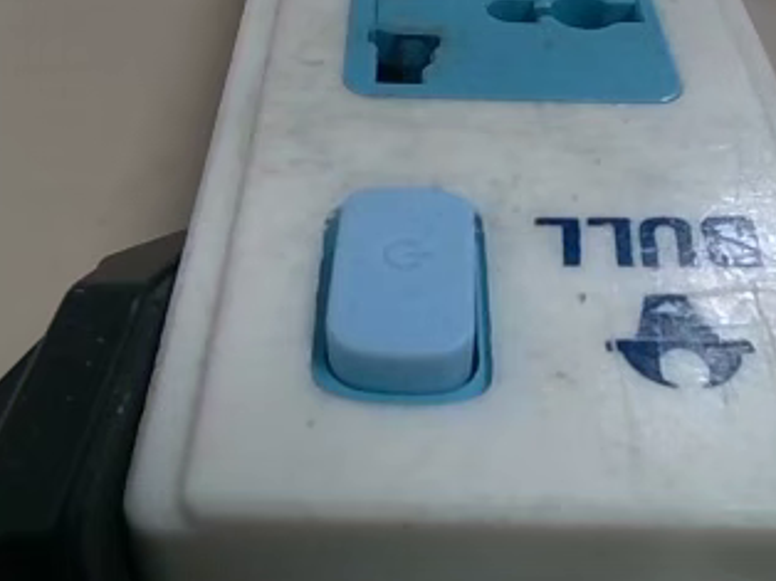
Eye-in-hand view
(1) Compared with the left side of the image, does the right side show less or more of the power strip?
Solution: more
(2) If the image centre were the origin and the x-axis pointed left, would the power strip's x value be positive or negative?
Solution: negative
